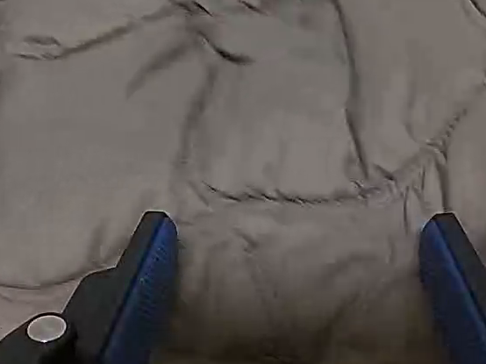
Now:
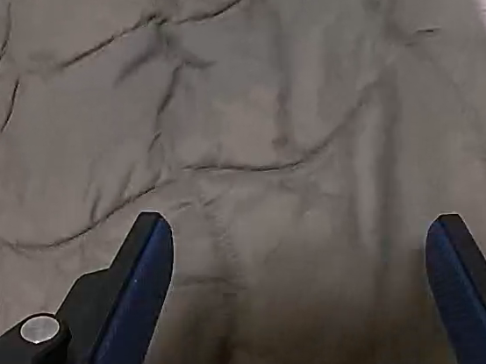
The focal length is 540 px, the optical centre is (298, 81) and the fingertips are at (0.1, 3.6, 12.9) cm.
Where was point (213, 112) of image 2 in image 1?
[257, 123]
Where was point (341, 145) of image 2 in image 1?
[432, 167]
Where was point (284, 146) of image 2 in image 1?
[353, 168]
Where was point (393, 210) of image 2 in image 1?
out of view
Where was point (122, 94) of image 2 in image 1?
[141, 96]
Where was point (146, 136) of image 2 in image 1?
[171, 151]
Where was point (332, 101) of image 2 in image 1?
[419, 112]
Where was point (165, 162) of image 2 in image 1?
[194, 186]
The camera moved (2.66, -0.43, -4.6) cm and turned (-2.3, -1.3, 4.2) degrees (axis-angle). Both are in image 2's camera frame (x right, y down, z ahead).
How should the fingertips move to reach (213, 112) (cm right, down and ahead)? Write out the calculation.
Match in image 1: (257, 123)
Lens distortion: small
Corrected for the turn = (257, 123) rotated by (2.3, 1.3, -4.2) degrees = (272, 104)
Disparity in x = 272 - 213 = 59 px
Pixels from centre = 272 - 298 = -26 px
Depth = (focal length · move right - pixels from centre · move ahead) / disparity = (540 · 2.66 - (-26) · (-4.6)) / 59 = (1436.4 - 119.6) / 59 = 1316.8 / 59 = 22.3 cm
Right of the camera = (x - centre x) · depth / focal length = (213 - 298) · 22.3 / 540 = -3.5 cm
Down from the camera = (y - centre y) · depth / focal length = (112 - 81) · 22.3 / 540 = 1.3 cm
Offset = (right, down, depth) - fingertips = (-3.5, 1.3, 22.3) - (0.1, 3.6, 12.9) = (-3.6, -2.3, 9.4) cm
If I closed now, would that point be between the fingertips? no
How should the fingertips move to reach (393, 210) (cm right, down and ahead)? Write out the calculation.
Match in image 1: out of view, so can't triangulate
Depth by eye ≈ 16.6 cm
Right of the camera ≈ 3.0 cm
Down from the camera ≈ 4.1 cm
Offset = (right, down, depth) - fingertips = (3.0, 4.1, 16.6) - (0.1, 3.6, 12.9) = (2.9, 0.5, 3.7) cm
If I closed now, would that point be between the fingertips? no
